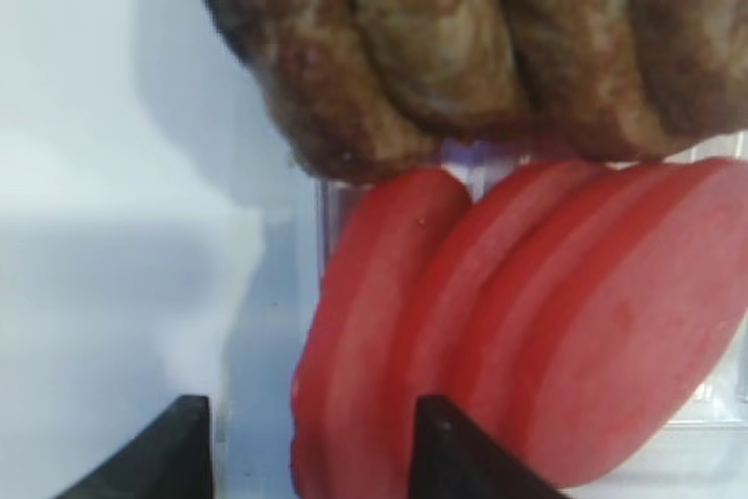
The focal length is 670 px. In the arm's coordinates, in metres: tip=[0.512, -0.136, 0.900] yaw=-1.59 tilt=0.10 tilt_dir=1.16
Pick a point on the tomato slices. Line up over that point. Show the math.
Tomato slices: at (529, 350)
Where the gripper would land: (310, 446)
Error right in the image ~ 0.042 m
Error up in the image ~ 0.014 m
Image right, in the arm's axes = (cos(yaw), sin(yaw)) = (cos(-1.59), sin(-1.59)) = (-0.019, -1.000)
Image up, in the arm's axes = (-sin(yaw), cos(yaw)) = (1.000, -0.019)
Move = error right * image right + error up * image up = 0.042 * (-0.019, -1.000) + 0.014 * (1.000, -0.019) = (0.013, -0.042) m
Target = tip + move = (0.512, -0.136) + (0.013, -0.042) = (0.525, -0.178) m
Distance to move = sqrt(0.013**2 + (-0.042)**2) = 0.044 m
Already lined up (within 0.02 m)? 0.044 >= 0.02, so no
